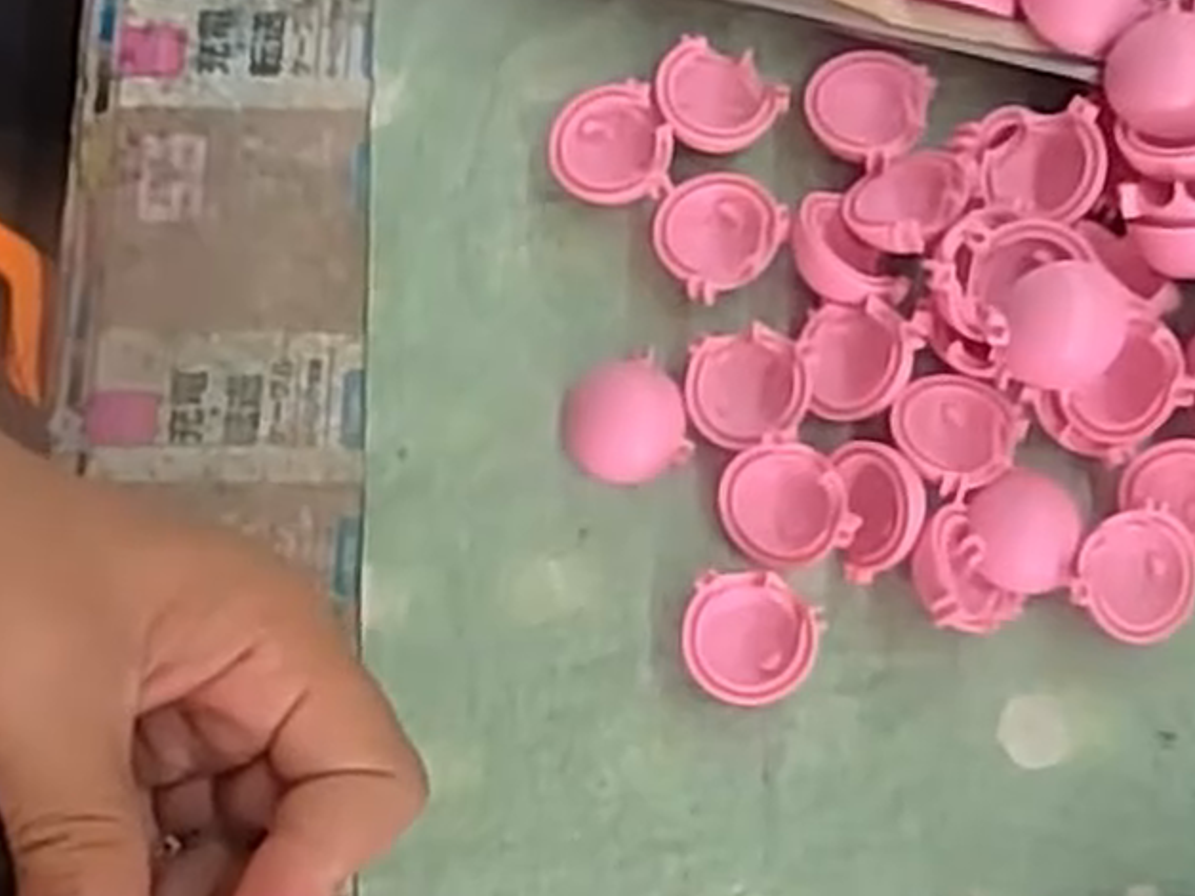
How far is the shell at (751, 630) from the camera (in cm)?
34.1
